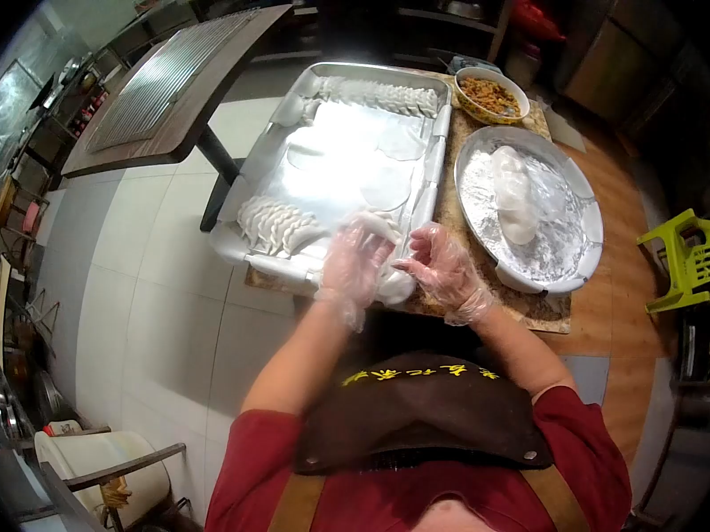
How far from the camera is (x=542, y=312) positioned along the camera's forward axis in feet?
1.489

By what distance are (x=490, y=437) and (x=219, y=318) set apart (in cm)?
103.5

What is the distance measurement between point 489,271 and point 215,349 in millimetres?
996

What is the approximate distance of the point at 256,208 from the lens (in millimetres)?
518

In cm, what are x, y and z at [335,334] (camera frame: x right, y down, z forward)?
(-2.5, 8.5, 33.4)

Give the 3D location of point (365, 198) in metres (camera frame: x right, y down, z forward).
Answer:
(0.022, -0.137, 0.540)

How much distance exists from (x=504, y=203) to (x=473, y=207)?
0.066 meters

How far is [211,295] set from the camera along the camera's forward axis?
39.46 inches

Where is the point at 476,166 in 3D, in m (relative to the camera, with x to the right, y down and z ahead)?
(0.257, -0.214, 0.509)

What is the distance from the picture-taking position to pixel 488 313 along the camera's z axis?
1.103 feet

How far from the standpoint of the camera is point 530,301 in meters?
0.463

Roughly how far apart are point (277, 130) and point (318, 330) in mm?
487

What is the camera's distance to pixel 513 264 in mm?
482

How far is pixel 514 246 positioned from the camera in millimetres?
491

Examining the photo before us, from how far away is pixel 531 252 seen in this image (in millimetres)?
484

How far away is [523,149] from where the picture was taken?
0.547 meters

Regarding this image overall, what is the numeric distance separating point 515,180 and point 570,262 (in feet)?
0.772

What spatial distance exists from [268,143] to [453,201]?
43.0 cm
